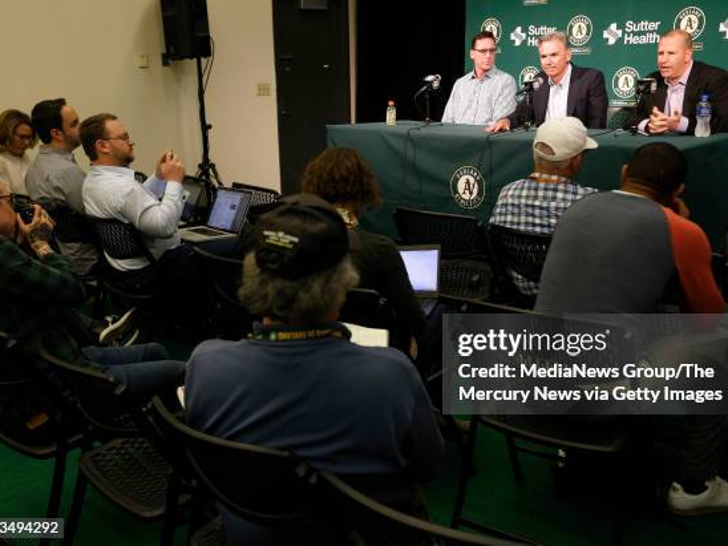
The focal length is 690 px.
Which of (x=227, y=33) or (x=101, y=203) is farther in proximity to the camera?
(x=227, y=33)

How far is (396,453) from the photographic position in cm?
135

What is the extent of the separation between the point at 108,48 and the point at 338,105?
2645mm

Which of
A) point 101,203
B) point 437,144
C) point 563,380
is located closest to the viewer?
point 563,380

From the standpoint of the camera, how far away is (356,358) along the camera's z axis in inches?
51.2

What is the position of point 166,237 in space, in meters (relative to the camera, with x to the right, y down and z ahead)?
(-0.99, -0.18, 3.47)

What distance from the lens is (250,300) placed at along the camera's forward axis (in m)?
1.35

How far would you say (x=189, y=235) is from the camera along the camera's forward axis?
4.02 metres

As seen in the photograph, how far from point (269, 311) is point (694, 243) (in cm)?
138

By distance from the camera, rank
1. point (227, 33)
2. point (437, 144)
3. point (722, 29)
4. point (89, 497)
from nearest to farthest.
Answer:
1. point (89, 497)
2. point (437, 144)
3. point (722, 29)
4. point (227, 33)

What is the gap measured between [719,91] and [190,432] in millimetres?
4281

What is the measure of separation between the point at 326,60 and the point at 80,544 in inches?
251

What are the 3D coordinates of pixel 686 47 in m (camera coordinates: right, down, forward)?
(2.10, -1.47, 4.47)

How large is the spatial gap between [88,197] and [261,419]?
2556mm

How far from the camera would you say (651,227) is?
2021 mm

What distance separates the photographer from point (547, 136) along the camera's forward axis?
9.47 ft

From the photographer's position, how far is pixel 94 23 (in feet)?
19.9

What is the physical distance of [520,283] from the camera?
9.81ft

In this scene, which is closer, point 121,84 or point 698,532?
point 698,532

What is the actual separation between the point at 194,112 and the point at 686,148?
16.6 ft

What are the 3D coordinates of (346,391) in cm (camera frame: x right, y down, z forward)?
(-3, 22, 129)

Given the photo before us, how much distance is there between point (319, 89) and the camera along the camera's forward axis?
25.4ft

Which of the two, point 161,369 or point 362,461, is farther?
point 161,369
